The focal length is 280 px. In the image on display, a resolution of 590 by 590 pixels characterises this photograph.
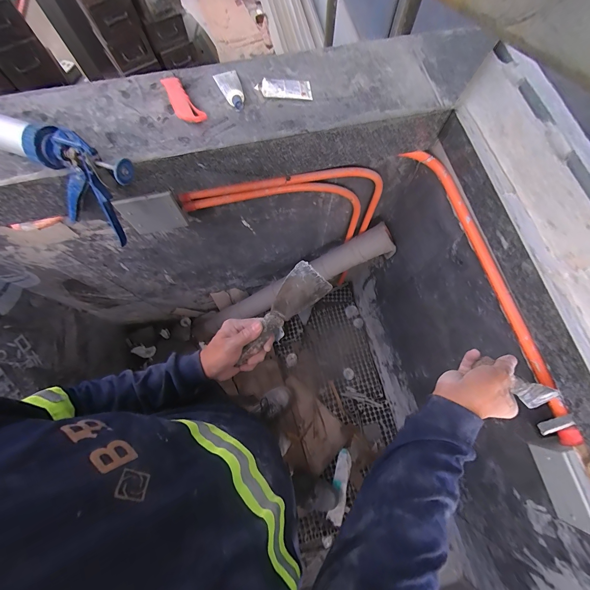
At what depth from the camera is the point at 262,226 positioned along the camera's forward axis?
90.0cm

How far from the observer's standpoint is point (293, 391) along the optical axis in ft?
4.843

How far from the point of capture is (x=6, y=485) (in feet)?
0.573

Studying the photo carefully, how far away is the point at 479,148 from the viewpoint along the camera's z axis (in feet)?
1.679

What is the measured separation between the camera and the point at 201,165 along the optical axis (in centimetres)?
53.9

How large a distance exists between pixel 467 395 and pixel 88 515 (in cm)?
39.1

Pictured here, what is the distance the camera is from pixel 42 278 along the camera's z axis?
0.870m

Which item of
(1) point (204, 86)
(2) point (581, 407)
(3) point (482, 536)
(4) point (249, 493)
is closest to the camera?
(4) point (249, 493)

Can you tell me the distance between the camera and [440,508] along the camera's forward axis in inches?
11.76

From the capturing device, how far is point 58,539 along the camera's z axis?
0.164m

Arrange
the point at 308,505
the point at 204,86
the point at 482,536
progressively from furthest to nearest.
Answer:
1. the point at 308,505
2. the point at 482,536
3. the point at 204,86

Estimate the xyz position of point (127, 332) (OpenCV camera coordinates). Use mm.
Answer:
(-881, 200, 1492)

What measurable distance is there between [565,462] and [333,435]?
1072mm

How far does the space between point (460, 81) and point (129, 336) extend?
165.9 centimetres

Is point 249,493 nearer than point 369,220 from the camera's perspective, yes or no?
Yes

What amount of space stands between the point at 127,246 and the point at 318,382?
111.4 cm

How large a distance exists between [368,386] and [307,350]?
1.227ft

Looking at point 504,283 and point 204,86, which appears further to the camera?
point 204,86

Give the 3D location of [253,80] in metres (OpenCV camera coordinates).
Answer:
(-0.086, -0.446, 0.588)

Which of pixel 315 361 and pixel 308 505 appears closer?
pixel 308 505

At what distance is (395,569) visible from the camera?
0.271 m

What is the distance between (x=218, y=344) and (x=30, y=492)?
0.872 ft

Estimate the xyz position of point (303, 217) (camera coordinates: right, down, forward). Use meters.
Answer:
(0.029, -0.249, 0.915)
